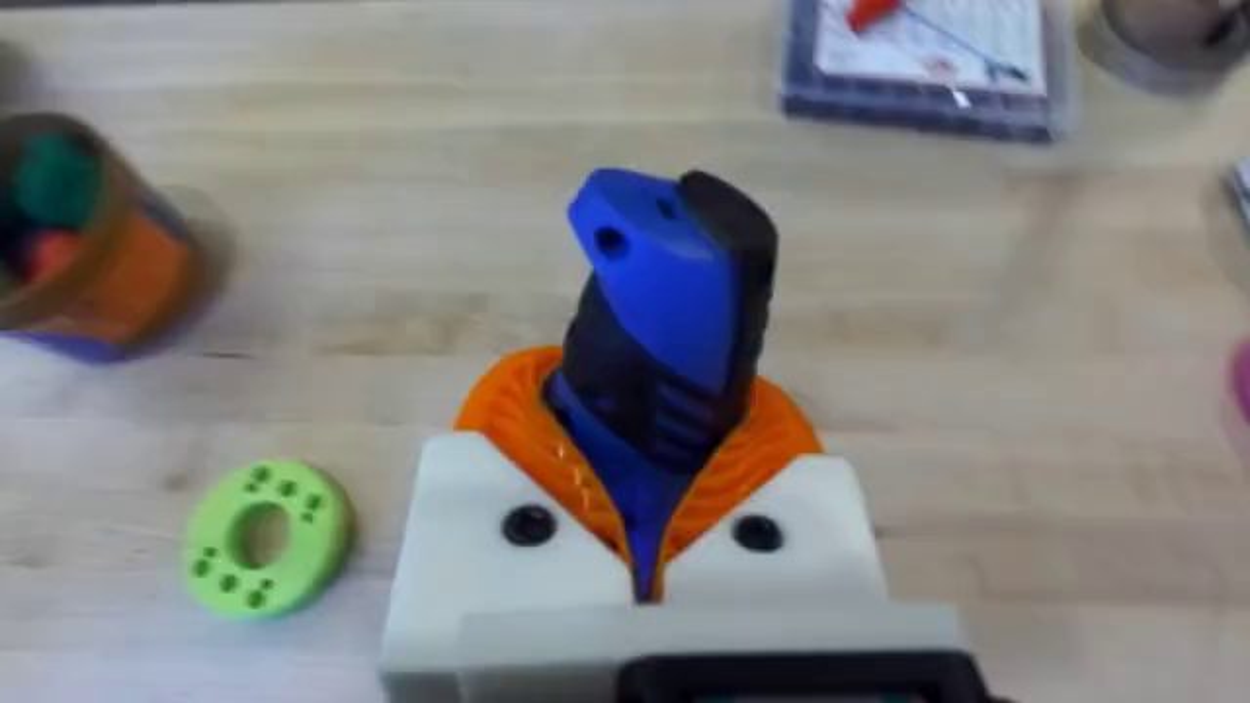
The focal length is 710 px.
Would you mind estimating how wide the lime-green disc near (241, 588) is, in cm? 9.1 cm
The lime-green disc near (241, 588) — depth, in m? 0.393 m
